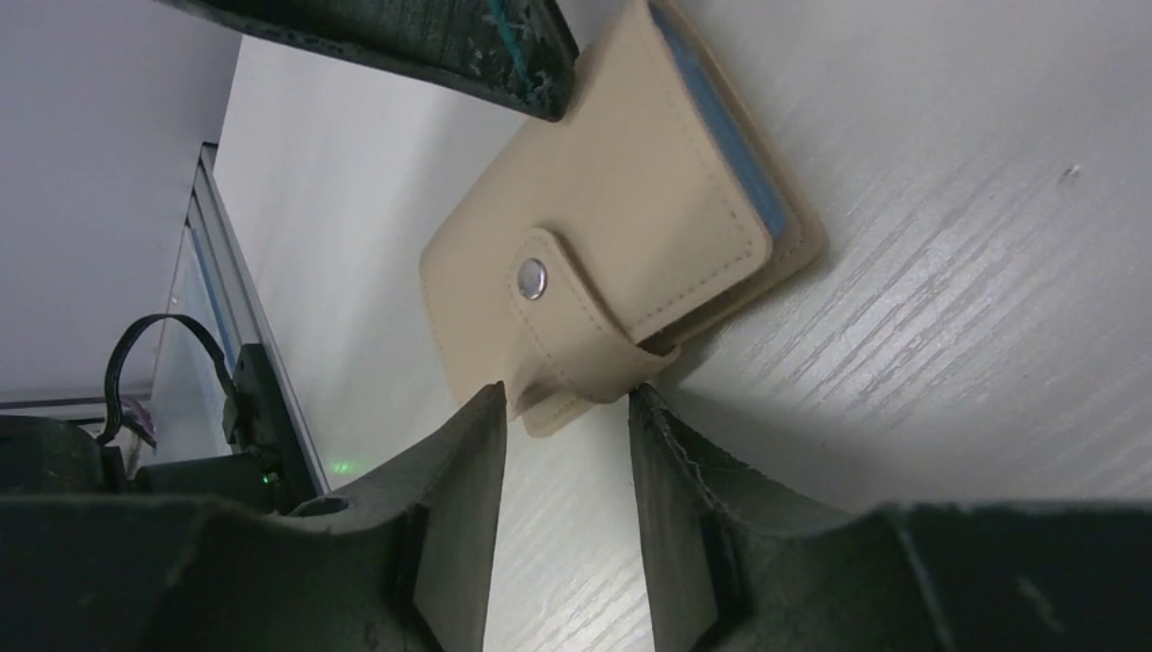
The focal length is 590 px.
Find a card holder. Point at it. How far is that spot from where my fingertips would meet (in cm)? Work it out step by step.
Where the fingertips would meet: at (566, 394), depth ≈ 15.0 cm
Card holder: at (606, 245), depth ≈ 13.2 cm
Ahead = object depth − fingertip depth = 13.2 − 15.0 = -1.8 cm
Right of the fingertips ≈ 0.9 cm
Down from the fingertips ≈ -3.5 cm
Total distance = √(ahead² + right² + down²) = √((-1.8)² + 0.9² + (-3.5)²) = 4.0 cm
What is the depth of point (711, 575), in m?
0.063
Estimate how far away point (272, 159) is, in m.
0.353
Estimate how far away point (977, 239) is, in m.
0.101
